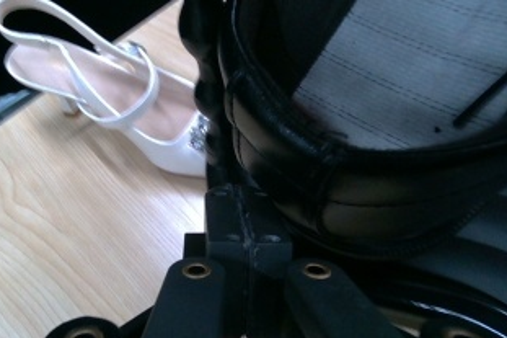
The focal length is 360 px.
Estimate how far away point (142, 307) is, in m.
0.244
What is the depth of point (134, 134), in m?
0.262
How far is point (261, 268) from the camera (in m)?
0.080
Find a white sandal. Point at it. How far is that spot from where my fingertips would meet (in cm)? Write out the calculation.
Where the fingertips would meet: at (234, 216), depth ≈ 11.2 cm
White sandal: at (145, 103), depth ≈ 24.9 cm
Forward = object depth - fingertip depth = 24.9 - 11.2 = 13.7 cm
Right of the fingertips ≈ -5.1 cm
Down from the fingertips ≈ -7.1 cm
Total distance = √(forward² + right² + down²) = √(13.7² + (-5.1)² + (-7.1)²) = 16.3 cm
